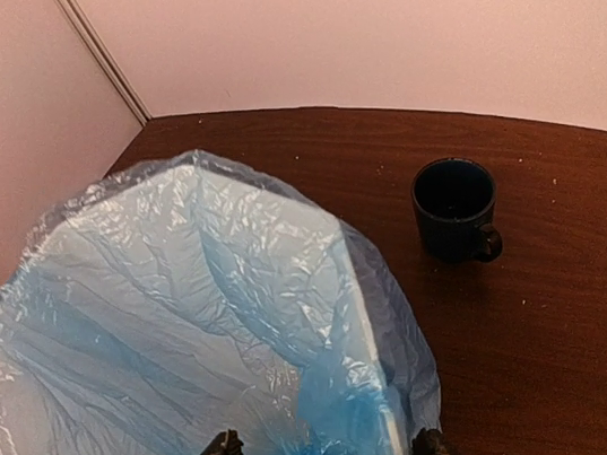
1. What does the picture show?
A dark mug stands on a brown wood-look surface beside a bin-like container lined with a bluish translucent plastic bag, with pale walls behind.
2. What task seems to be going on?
Unclear; perhaps handling items near a lined bin.
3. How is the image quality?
Dim and slightly grainy.
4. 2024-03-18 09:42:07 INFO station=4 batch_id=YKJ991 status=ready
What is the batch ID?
The batch ID is YKJ991.
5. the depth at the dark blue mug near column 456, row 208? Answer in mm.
Roughly 435 millimetres.
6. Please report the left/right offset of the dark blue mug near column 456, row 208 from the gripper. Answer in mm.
Right 156 millimetres.
